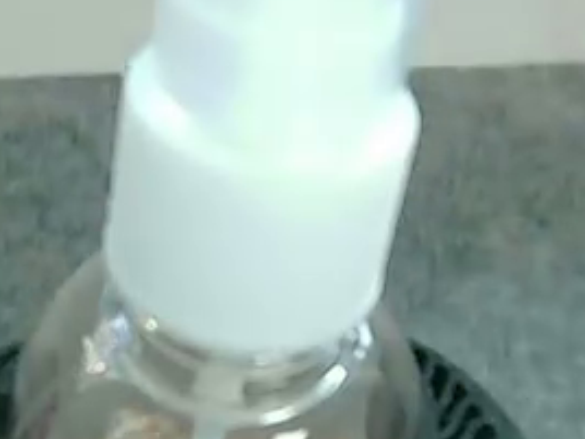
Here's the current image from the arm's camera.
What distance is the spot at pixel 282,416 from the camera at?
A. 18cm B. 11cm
B
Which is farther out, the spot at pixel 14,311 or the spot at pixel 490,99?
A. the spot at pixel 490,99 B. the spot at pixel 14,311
A
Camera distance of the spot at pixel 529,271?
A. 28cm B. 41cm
A
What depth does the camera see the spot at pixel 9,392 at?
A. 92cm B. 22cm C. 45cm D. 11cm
D
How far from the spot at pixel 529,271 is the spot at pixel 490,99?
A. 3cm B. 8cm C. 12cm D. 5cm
B
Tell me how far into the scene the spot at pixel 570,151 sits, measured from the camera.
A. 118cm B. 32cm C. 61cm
B
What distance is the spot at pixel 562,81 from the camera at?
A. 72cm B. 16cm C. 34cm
C
